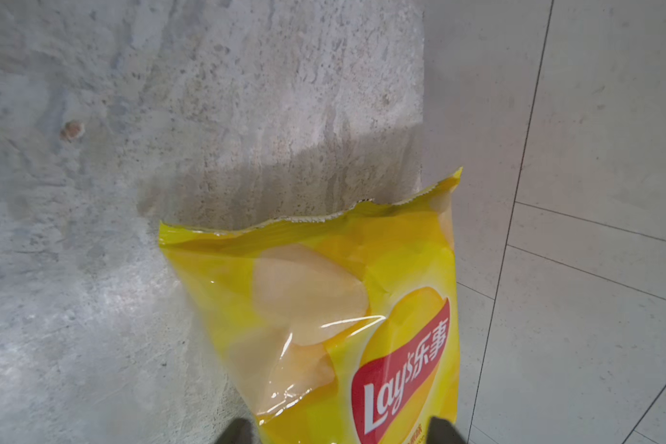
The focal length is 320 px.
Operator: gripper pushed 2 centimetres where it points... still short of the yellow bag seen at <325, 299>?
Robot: Yep
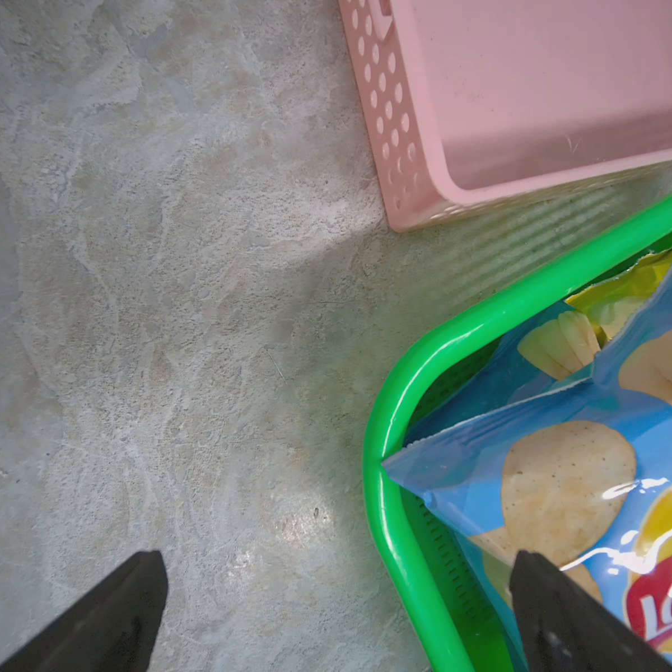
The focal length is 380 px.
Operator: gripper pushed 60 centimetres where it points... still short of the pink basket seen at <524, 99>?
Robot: Nope
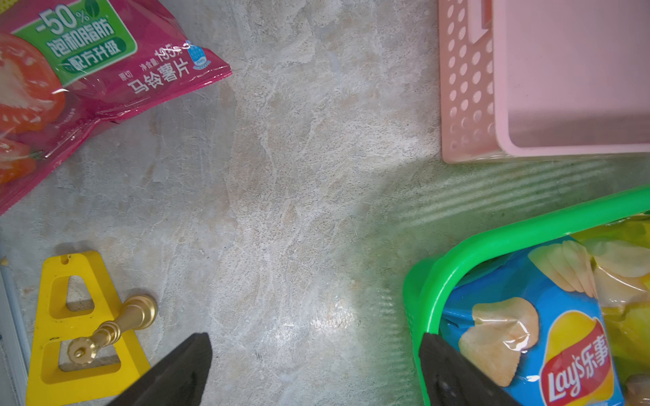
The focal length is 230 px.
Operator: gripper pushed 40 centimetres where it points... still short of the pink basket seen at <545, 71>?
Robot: Nope
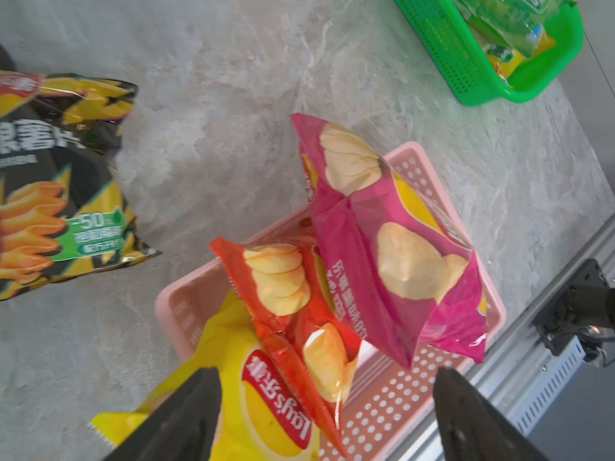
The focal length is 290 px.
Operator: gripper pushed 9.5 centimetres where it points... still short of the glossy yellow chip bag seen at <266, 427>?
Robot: Nope
